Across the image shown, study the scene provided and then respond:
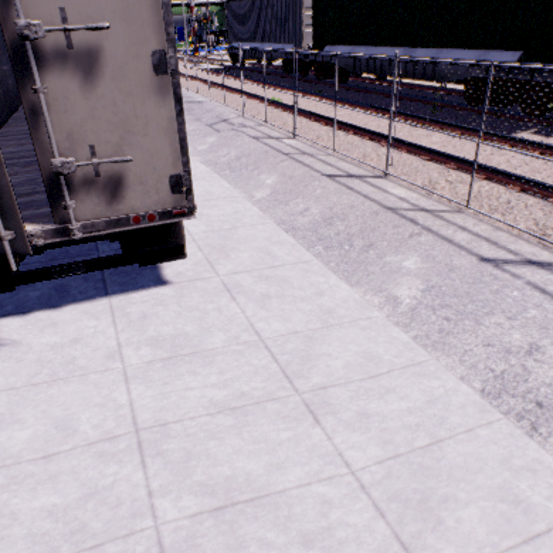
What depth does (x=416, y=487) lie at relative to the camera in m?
2.90

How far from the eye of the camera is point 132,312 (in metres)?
4.70

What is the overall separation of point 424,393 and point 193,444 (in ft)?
5.89

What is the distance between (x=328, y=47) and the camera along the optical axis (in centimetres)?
1927

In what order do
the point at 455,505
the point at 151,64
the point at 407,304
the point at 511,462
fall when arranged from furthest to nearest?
the point at 407,304, the point at 151,64, the point at 511,462, the point at 455,505

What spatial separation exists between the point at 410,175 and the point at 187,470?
23.5 feet

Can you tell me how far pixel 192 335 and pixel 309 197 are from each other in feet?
16.0

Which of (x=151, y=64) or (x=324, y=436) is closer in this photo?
(x=324, y=436)

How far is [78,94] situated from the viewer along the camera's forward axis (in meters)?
3.81

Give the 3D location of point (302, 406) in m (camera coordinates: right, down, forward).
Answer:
(0.19, 0.98, 3.51)

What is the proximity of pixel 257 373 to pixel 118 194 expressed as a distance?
2.16m

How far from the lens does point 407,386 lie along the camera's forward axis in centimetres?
368

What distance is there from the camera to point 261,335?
4.31 m

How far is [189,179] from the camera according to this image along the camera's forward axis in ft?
14.6

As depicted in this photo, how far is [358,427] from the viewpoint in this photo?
3322 mm

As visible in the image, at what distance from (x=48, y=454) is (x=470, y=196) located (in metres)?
6.48

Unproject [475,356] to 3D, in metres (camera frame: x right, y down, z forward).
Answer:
(1.84, 0.74, 4.33)

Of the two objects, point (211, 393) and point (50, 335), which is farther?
point (50, 335)

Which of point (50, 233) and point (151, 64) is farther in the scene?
point (50, 233)

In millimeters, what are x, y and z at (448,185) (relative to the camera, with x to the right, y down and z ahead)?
(2992, -1611, 7999)

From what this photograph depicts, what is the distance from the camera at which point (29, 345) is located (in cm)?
425

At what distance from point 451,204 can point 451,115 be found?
24.3 ft

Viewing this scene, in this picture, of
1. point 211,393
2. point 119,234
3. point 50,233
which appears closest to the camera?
point 211,393
